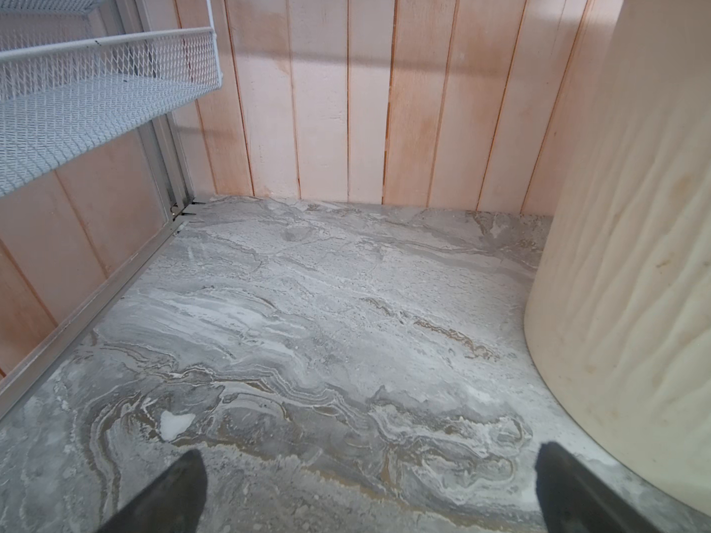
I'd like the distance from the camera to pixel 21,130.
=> 17.0 cm.
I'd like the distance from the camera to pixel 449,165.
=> 45.2 cm.
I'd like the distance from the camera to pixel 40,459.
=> 19.9 cm.
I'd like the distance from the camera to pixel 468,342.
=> 26.9 cm.
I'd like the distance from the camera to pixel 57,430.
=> 21.3 cm.
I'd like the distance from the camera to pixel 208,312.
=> 29.2 cm.
